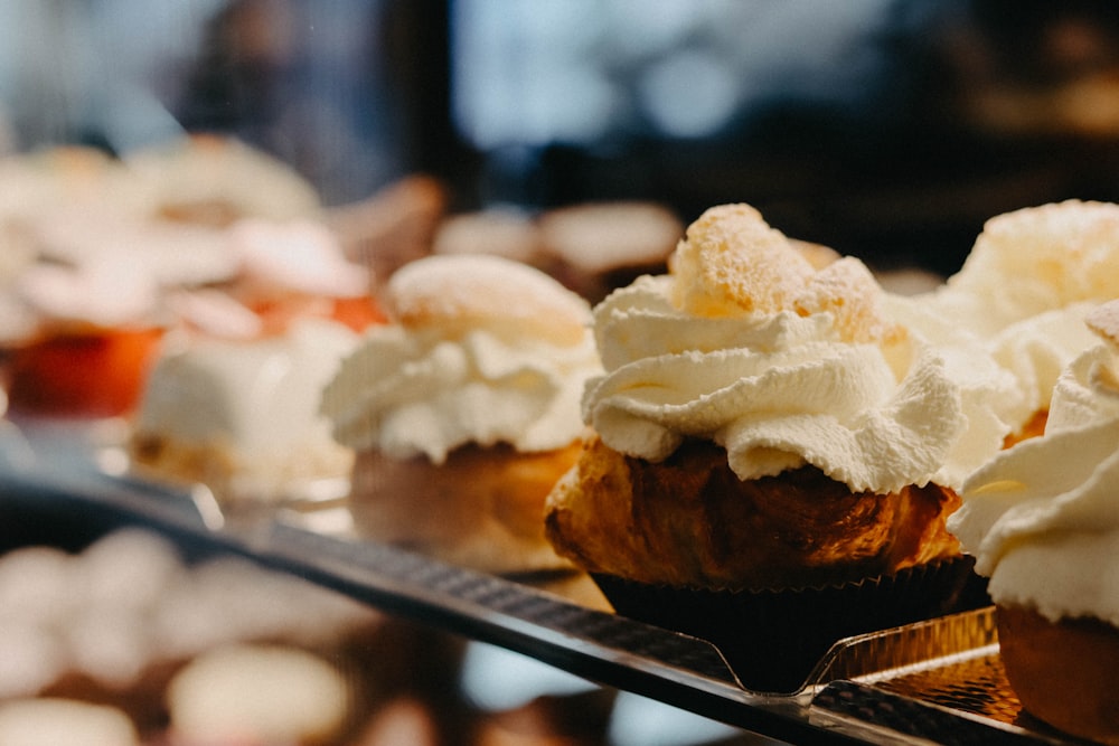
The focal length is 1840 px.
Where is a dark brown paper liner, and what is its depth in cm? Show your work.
Location: (797, 617)
Edge pixels: (616, 611), (988, 601)
Size in the image = sqrt((988 - 616)^2 + (611 - 601)^2) = 372 px
Actual size ≈ 6.7 cm
Distance = focal length * actual size / size in the image = 1840 * 6.7 / 372 = 33.1 cm
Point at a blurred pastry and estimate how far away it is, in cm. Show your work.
Location: (466, 409)
Edge pixels: (441, 557), (490, 257)
Size in the image = sqrt((490 - 441)^2 + (557 - 257)^2) = 304 px
Actual size ≈ 7.1 cm
Distance = focal length * actual size / size in the image = 1840 * 7.1 / 304 = 43.0 cm
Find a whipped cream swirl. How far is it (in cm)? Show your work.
Location: (770, 390)
Edge pixels: (602, 357), (965, 427)
Size in the image = sqrt((965 - 602)^2 + (427 - 357)^2) = 370 px
Actual size ≈ 6.6 cm
Distance = focal length * actual size / size in the image = 1840 * 6.6 / 370 = 32.8 cm
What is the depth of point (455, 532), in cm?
42.1
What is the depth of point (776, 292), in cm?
33.9
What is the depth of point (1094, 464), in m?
0.291
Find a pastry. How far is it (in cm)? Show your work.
Location: (764, 440)
Edge pixels: (596, 309), (952, 587)
Size in the image = sqrt((952 - 596)^2 + (587 - 309)^2) = 452 px
Actual size ≈ 8.2 cm
Distance = focal length * actual size / size in the image = 1840 * 8.2 / 452 = 33.4 cm
